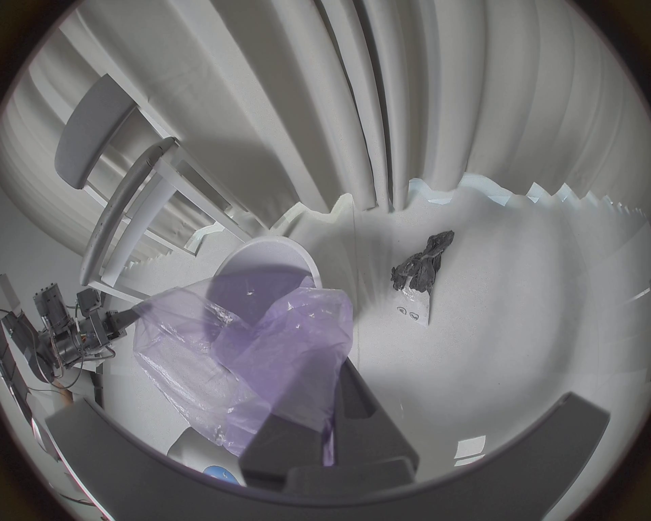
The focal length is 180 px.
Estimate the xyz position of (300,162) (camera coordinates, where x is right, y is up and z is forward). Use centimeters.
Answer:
(-5.8, 22.3, 36.5)

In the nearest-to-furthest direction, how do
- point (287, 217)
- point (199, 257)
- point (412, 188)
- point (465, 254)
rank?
point (465, 254) < point (412, 188) < point (287, 217) < point (199, 257)

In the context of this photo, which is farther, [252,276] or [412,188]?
[412,188]

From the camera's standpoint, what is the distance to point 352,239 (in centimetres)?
50.5

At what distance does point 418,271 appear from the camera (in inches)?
10.84

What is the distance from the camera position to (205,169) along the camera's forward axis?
347 mm

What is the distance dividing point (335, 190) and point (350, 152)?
0.561 ft

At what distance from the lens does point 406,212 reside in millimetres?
485

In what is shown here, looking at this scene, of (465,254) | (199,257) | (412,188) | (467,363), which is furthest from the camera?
(199,257)

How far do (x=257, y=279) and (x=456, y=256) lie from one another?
1.554 ft

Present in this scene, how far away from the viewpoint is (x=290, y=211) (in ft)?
2.04

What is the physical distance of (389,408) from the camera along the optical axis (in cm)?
30.4

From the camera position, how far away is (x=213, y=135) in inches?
12.20

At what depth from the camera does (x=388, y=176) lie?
364 mm

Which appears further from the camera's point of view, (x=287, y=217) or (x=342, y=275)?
(x=287, y=217)

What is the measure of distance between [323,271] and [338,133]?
0.34 metres

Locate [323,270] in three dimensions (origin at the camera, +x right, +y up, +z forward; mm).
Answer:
(-5, -26, 496)

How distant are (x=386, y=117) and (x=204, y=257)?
847mm

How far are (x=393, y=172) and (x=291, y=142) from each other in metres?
0.23

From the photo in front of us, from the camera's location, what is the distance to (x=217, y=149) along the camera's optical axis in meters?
0.34

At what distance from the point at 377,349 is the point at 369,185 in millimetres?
395

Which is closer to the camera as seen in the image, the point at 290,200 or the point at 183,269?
the point at 290,200

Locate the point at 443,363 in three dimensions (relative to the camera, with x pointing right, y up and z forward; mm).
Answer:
(260, -226, 308)
